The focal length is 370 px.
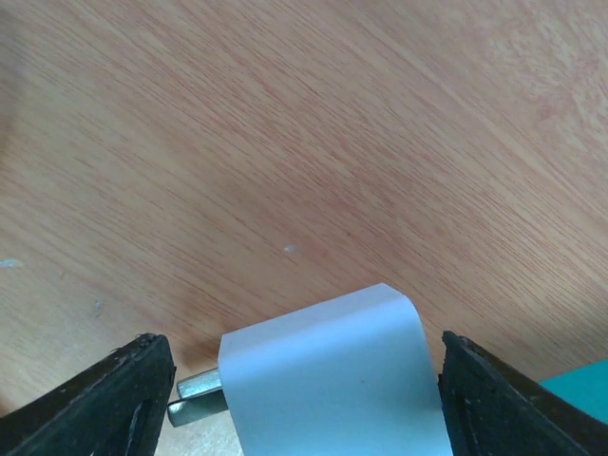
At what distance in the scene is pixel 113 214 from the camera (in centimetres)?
10.5

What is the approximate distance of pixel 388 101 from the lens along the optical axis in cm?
11.6

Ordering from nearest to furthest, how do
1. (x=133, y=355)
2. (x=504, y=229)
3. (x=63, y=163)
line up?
(x=133, y=355) < (x=63, y=163) < (x=504, y=229)

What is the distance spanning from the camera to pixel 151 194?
0.349 feet

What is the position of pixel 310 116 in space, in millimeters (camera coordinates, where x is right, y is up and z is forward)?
(3, 33, 112)

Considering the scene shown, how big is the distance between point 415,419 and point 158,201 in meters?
0.090

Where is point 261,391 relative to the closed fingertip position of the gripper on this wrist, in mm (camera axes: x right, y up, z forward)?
(-10, -5, -9)

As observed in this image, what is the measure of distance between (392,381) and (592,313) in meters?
0.089

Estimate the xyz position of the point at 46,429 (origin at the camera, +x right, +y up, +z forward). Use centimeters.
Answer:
(-3.7, -2.9, 5.3)

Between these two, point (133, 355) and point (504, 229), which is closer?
point (133, 355)

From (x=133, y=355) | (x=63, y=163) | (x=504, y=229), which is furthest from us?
(x=504, y=229)

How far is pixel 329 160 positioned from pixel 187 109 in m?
0.044

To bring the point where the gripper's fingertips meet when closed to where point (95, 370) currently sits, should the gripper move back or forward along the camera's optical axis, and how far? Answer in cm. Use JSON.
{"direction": "back", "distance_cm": 2.5}

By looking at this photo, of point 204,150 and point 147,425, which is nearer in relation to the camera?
point 147,425

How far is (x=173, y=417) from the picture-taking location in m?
0.095

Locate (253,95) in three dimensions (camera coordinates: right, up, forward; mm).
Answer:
(-14, 38, 110)

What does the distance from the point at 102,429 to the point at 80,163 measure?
0.071m

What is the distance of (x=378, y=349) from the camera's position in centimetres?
9.0

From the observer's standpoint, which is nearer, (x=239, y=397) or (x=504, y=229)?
(x=239, y=397)

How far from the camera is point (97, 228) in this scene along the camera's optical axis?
0.343 feet

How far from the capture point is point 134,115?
105mm

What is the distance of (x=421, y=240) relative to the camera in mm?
119

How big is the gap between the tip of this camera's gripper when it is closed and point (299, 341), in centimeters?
0.8

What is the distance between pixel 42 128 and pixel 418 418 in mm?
126

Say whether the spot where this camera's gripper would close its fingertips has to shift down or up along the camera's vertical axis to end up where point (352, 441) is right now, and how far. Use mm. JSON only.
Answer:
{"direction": "down", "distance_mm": 19}

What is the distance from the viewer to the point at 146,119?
0.346 feet

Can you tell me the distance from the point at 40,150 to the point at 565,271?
6.67 inches
